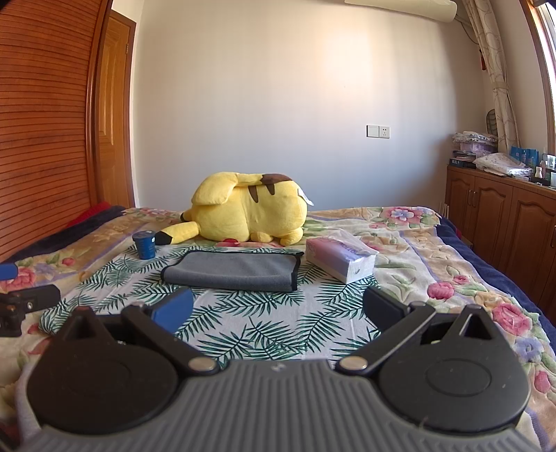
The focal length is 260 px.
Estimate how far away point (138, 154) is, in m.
1.77
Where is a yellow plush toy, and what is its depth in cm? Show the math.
Location: (259, 208)
Edges: (233, 238), (234, 172)
Size in pixels = sqrt((234 - 233)^2 + (238 - 172)^2) = 66 px
Physical size ≈ 20.8 cm
Depth = focal length * physical size / size in pixels = 260 * 20.8 / 66 = 81.9 cm
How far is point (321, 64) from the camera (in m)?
1.47
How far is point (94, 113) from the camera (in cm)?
78.7
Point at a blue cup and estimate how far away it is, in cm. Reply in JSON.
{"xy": [143, 239], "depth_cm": 59.0}
